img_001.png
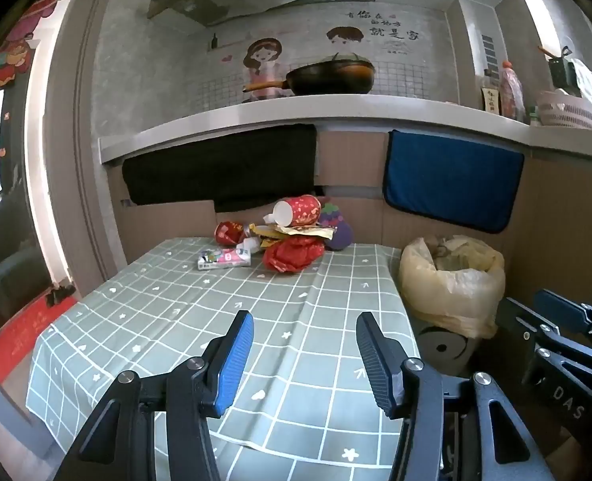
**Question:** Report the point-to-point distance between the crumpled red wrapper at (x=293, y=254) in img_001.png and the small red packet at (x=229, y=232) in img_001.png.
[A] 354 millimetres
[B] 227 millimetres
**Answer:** B

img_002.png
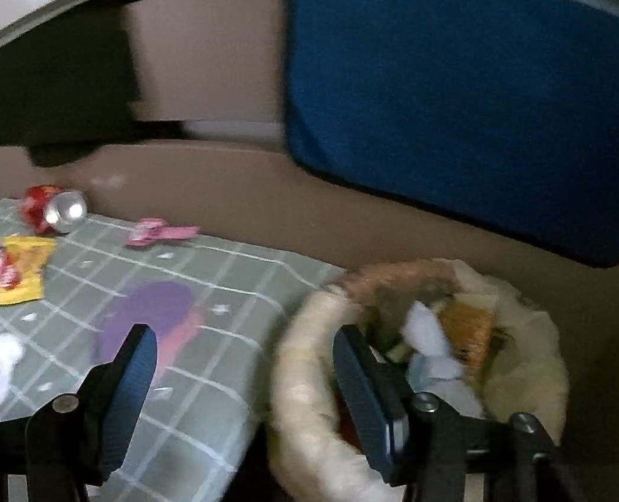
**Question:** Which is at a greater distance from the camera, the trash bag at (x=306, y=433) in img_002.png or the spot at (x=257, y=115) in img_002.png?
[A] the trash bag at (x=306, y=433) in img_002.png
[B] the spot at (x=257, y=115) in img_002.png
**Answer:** B

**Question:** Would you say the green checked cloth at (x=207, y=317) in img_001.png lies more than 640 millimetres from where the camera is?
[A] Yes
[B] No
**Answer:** B

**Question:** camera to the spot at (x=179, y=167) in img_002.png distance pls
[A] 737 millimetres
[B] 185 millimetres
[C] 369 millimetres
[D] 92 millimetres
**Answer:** C

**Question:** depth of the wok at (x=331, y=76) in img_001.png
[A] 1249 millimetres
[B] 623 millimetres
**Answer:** B

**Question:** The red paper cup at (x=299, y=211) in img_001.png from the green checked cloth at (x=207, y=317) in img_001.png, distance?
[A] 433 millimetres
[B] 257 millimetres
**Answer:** B

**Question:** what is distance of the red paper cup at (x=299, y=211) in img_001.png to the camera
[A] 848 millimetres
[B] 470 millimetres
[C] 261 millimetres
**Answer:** B

